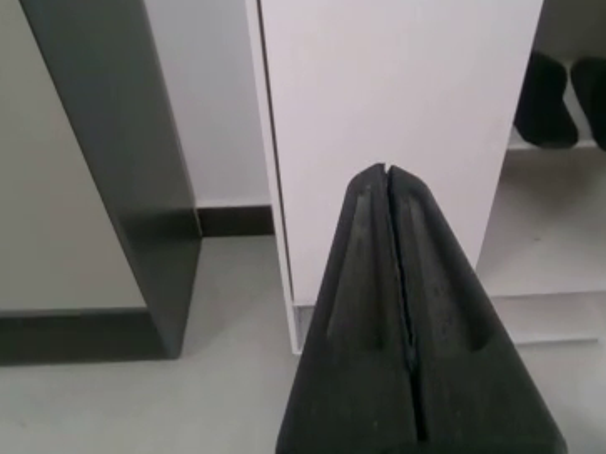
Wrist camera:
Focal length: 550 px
What's the z-distance of the spot at x=363, y=112 from the camera (cm)? No need to be exact. Answer in JSON. -> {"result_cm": 50}
Estimate, in the real 3D scene, the distance from the spot at x=505, y=127 to the spot at x=363, y=112. Answer in cm. No need to be exact. Answer in JSON. -> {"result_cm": 14}
what is distance of the spot at x=471, y=35 to the camera
Answer in cm. No need to be exact. Answer in JSON. -> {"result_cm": 45}
I'd like to know which is nearer the camera: the spot at x=35, y=196 or the spot at x=162, y=334. Answer in JSON. -> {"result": "spot at x=35, y=196"}
How much distance lies between the spot at x=162, y=334 and the spot at x=35, y=196, point to point (cm)? No need to be exact. Answer in JSON. -> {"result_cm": 27}
Estimate how far the spot at x=139, y=232 lies from the spot at x=70, y=224 in the physical scene. Answer in cm. No need to be exact. Answer in JSON. -> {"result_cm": 8}
the depth at the spot at x=70, y=224 (cm)? No need to be exact. Answer in JSON. -> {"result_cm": 61}
